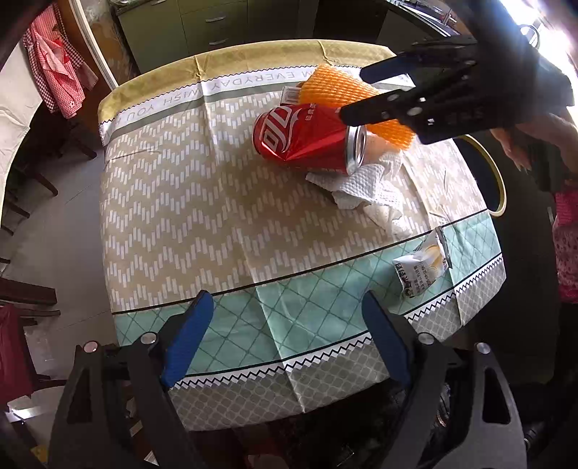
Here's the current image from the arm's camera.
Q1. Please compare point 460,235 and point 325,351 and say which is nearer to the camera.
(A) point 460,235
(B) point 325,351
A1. (B)

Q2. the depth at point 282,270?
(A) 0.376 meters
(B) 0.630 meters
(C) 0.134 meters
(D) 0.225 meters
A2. (D)

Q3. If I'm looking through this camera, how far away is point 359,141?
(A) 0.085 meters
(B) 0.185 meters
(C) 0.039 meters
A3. (B)

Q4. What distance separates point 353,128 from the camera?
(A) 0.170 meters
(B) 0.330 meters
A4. (A)

